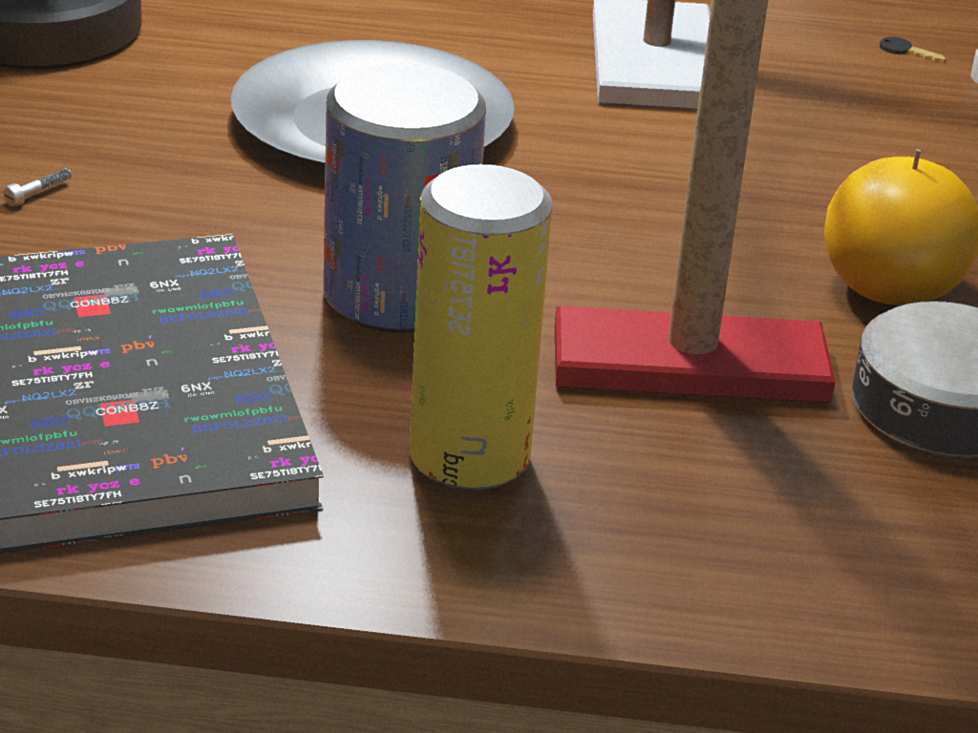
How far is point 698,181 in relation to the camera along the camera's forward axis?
2.930ft

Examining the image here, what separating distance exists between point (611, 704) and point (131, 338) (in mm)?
284

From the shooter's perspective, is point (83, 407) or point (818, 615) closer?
point (818, 615)

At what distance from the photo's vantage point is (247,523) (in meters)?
0.840

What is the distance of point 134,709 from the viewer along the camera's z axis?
1949mm

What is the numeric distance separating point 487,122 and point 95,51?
241mm

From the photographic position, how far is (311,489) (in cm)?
84.5

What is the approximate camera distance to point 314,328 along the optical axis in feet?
3.169

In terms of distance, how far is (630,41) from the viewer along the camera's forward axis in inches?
48.16

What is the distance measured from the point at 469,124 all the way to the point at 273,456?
183 mm

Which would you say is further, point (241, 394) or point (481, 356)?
point (241, 394)

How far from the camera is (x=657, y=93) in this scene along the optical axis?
1.177m

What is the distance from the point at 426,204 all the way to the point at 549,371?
16.5 cm

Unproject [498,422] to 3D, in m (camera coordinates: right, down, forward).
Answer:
(0.004, 0.023, 0.845)

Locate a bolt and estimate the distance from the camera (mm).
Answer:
(19, 193), 1039 mm

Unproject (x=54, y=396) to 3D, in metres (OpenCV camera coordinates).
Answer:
(-0.188, 0.013, 0.876)

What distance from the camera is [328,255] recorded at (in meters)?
0.965

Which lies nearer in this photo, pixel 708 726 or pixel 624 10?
pixel 708 726
